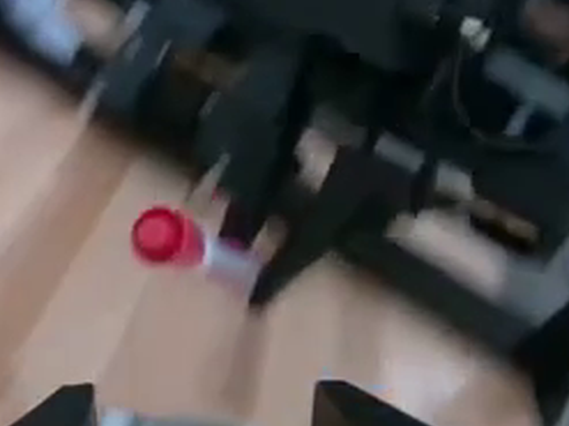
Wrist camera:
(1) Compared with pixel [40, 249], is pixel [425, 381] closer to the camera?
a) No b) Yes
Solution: a
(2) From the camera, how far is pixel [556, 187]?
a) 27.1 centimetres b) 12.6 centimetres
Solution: a
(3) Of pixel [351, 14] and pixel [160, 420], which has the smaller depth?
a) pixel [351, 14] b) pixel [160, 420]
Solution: a
